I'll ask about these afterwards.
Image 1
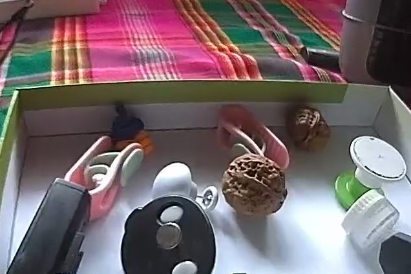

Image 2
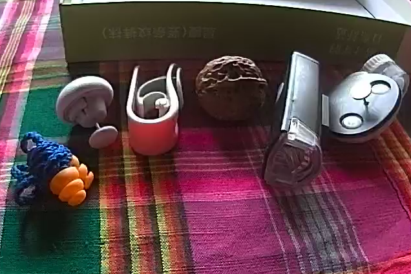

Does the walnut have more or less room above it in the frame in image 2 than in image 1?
less

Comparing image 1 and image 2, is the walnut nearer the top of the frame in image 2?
yes

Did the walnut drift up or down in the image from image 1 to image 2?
up

